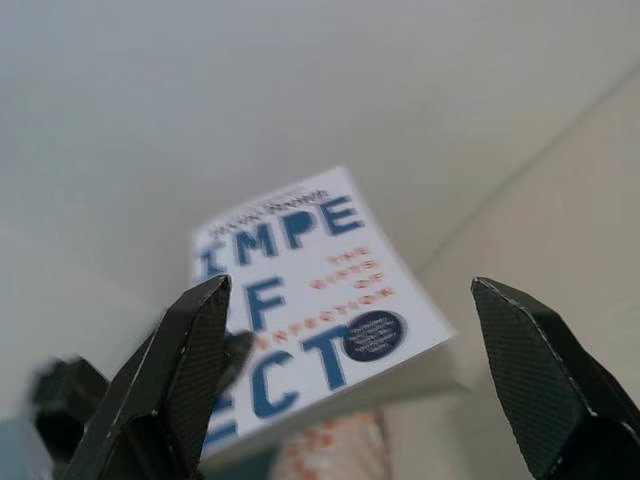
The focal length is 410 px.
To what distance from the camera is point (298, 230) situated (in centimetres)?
30.4

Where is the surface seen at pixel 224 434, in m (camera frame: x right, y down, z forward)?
(-0.047, 0.095, 0.198)

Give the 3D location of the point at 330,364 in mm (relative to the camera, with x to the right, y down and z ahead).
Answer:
(5, 67, 215)

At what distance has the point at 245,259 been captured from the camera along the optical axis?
11.71 inches

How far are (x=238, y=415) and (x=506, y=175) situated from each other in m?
0.852

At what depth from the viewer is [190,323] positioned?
3.24 inches

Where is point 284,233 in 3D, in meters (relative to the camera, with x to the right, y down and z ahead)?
(-0.028, -0.002, 0.306)

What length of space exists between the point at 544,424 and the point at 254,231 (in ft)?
0.852

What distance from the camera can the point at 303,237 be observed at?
298 millimetres

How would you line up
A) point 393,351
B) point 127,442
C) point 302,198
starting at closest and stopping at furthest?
point 127,442 → point 393,351 → point 302,198

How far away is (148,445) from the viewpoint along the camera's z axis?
6.8cm

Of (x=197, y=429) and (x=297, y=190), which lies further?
(x=297, y=190)

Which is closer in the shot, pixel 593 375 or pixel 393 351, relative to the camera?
pixel 593 375

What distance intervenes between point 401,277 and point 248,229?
0.129 meters

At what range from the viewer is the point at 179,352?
7.5 centimetres

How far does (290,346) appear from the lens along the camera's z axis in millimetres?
231

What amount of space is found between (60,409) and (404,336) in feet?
0.626

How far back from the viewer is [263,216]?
1.071ft

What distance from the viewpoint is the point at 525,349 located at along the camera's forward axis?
0.281 ft

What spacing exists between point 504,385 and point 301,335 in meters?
0.151

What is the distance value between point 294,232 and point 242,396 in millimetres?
128

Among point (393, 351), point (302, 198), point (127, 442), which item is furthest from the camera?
point (302, 198)

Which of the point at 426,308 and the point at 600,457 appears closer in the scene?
the point at 600,457
